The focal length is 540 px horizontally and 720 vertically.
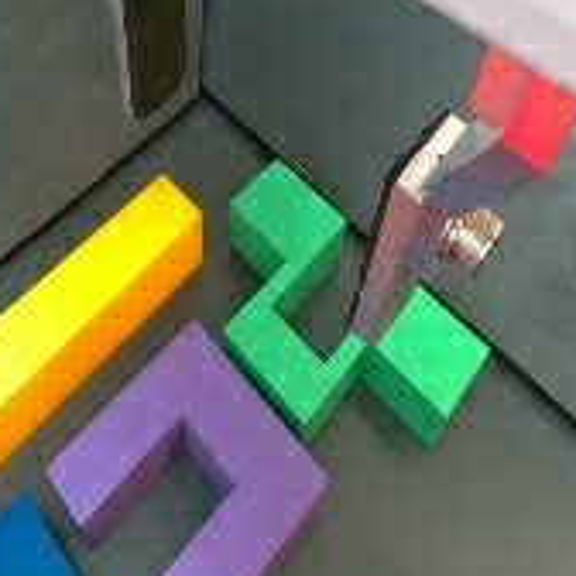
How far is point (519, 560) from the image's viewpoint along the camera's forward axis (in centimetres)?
29.1

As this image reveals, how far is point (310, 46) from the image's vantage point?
0.392m

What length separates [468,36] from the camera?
1.147 ft

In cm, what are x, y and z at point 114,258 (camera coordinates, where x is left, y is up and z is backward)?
(10.1, 1.3, -30.5)

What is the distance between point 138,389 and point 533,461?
0.726ft

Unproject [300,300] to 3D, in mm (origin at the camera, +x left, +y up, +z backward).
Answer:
(-7, -6, -345)

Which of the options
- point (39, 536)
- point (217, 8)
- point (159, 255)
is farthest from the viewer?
point (217, 8)

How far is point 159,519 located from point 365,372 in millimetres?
133

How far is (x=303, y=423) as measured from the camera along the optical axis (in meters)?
0.280

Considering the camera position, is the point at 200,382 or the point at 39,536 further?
the point at 200,382

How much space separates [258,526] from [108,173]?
0.234 meters

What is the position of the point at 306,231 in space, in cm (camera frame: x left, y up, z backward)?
(-1.1, 2.6, -33.8)

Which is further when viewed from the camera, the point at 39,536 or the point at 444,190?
the point at 39,536

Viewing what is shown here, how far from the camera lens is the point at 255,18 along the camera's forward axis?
1.341ft

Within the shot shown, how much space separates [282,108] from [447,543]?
24.5 cm

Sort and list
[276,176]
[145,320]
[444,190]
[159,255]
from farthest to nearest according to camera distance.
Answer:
[276,176]
[145,320]
[159,255]
[444,190]

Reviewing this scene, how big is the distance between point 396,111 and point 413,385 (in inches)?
5.74

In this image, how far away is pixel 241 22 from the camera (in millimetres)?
414

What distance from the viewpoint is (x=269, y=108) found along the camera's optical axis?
0.407 meters

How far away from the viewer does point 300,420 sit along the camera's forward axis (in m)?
0.281

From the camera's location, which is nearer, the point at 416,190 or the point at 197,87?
the point at 416,190

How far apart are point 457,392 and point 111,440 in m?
0.182

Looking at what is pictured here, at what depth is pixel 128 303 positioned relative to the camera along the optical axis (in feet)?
1.010
